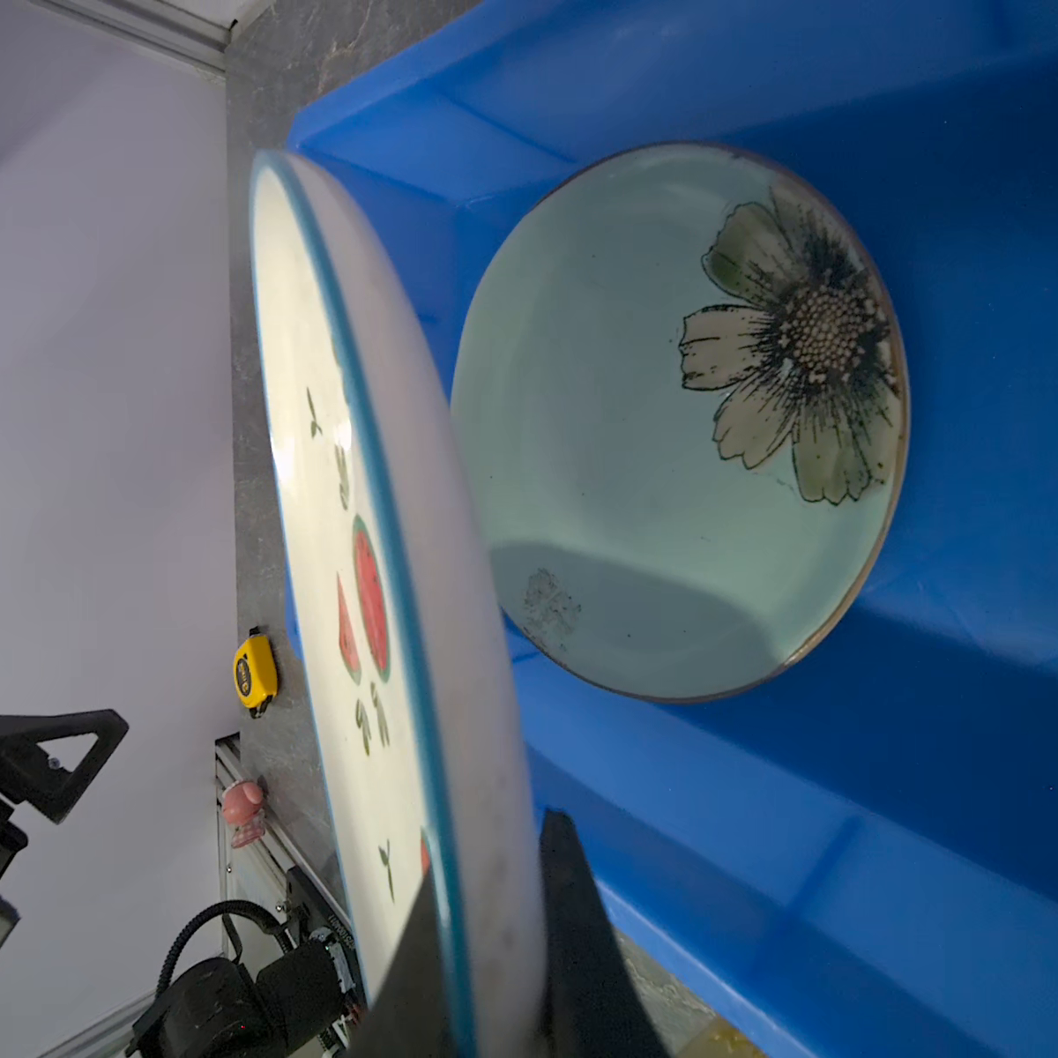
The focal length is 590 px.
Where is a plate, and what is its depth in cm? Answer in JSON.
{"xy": [682, 383], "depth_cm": 22.6}
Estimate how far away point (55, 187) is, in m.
0.55
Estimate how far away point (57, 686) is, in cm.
60.6
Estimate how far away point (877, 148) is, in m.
0.18
